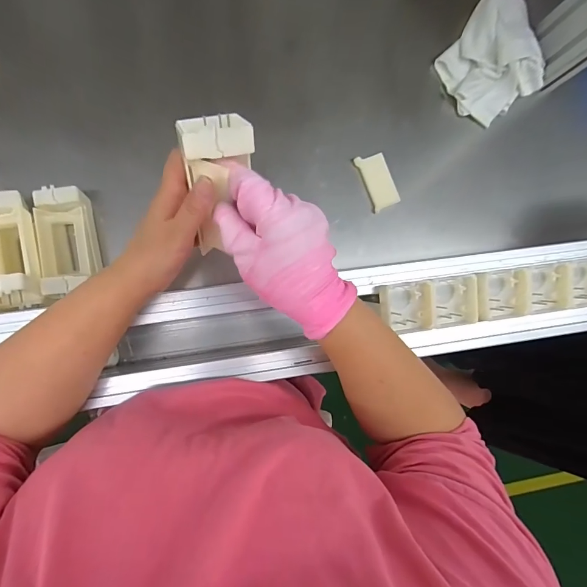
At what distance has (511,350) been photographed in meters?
1.146

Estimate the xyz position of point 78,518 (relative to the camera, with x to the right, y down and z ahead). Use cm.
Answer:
(-11.8, 12.3, 18.2)

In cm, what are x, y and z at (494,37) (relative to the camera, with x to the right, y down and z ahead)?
(27.2, -34.8, 57.5)

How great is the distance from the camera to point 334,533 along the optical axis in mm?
207

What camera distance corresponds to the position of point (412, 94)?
59.5 centimetres

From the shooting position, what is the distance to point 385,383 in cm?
31.2

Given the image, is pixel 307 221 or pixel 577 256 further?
pixel 577 256

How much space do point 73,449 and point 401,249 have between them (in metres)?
0.472

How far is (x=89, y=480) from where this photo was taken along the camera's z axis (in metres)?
0.204

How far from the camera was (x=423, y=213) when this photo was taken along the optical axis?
0.581 meters

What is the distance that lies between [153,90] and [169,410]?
79.11 inches

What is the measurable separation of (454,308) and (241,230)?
10.62 inches

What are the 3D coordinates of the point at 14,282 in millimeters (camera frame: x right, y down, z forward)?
(-278, -10, 347)

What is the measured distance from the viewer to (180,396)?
32.1 centimetres

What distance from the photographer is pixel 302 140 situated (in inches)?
21.66

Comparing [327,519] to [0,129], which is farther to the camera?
[0,129]

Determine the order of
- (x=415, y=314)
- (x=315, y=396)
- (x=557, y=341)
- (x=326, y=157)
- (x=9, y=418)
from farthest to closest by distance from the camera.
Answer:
(x=557, y=341), (x=326, y=157), (x=315, y=396), (x=415, y=314), (x=9, y=418)

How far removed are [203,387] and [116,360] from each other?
0.157m

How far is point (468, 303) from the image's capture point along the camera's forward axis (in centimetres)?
42.1

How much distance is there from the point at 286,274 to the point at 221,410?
13.4 cm

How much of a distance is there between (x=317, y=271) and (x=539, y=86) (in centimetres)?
53.5

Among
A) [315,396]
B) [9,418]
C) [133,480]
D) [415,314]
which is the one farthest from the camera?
[315,396]

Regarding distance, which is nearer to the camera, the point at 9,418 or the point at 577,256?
the point at 9,418
